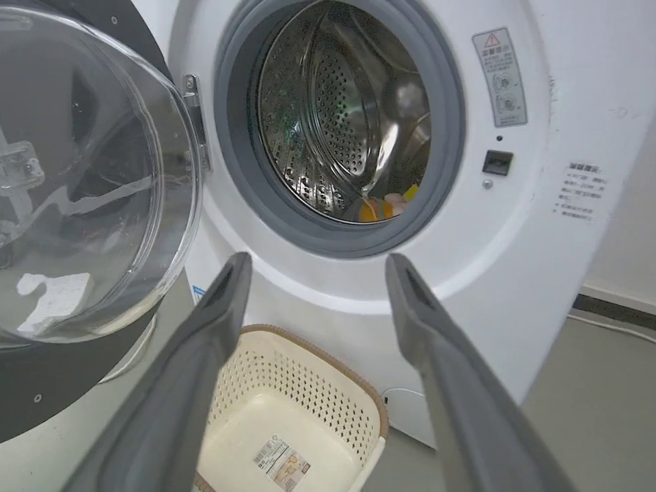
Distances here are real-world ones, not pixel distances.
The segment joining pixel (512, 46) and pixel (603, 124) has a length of 3.7 inches.
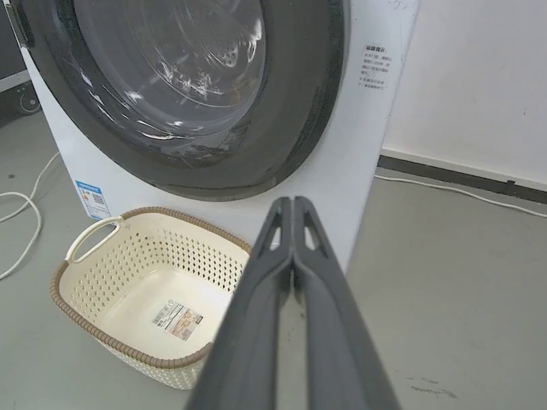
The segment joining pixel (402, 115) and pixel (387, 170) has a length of 7.2 inches.
